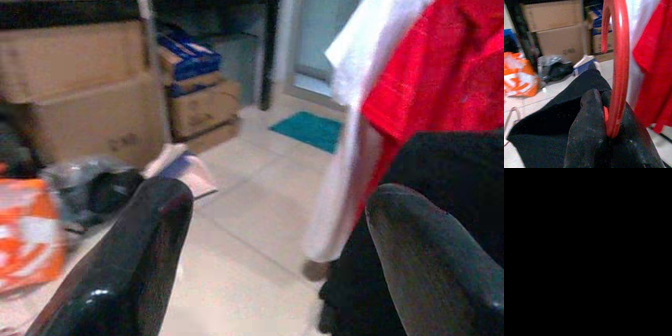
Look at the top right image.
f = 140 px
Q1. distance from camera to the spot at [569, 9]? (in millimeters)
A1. 1057 millimeters from the camera.

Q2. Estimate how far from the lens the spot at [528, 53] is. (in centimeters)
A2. The depth is 114.8 centimeters.

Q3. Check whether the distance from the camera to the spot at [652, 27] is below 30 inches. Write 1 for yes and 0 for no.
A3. 1

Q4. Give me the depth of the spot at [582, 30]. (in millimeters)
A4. Estimated at 1130 millimeters.

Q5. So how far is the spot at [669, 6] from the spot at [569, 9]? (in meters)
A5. They're about 0.898 meters apart.

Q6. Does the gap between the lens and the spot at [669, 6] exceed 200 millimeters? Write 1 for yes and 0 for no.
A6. 1

